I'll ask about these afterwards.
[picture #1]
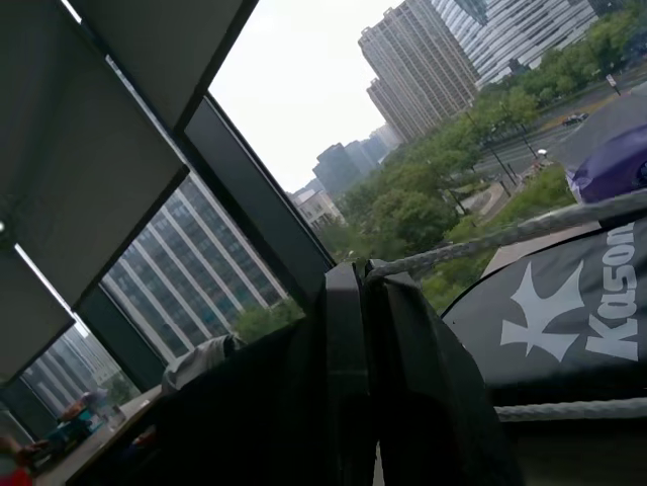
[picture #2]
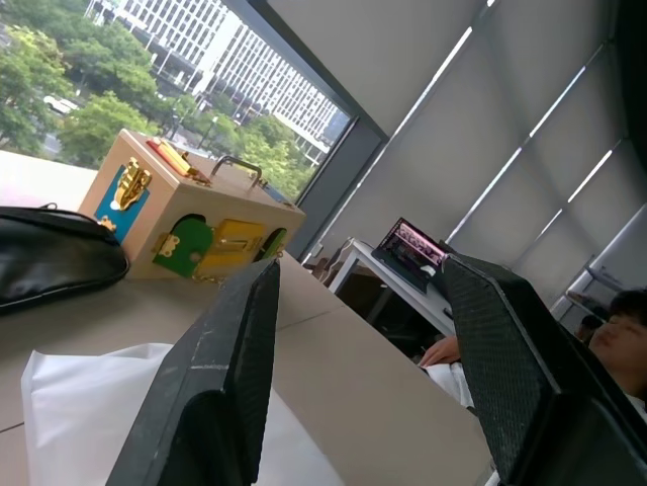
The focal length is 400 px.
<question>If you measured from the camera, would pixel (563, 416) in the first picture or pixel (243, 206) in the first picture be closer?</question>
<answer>pixel (563, 416) in the first picture</answer>
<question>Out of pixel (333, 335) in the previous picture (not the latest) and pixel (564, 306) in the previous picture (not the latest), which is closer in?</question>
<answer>pixel (333, 335) in the previous picture (not the latest)</answer>
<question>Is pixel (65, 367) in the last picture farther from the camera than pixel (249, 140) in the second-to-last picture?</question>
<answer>no</answer>
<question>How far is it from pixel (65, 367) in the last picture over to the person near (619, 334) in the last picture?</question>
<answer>approximately 1.189 metres</answer>
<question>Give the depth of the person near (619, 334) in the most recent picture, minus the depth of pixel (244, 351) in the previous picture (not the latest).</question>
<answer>0.931 metres</answer>
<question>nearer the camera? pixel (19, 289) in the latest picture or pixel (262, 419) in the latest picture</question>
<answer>pixel (262, 419) in the latest picture</answer>
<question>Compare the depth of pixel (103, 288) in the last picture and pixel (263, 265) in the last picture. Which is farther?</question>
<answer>pixel (103, 288) in the last picture</answer>
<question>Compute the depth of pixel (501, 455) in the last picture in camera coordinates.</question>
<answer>approximately 0.070 metres</answer>
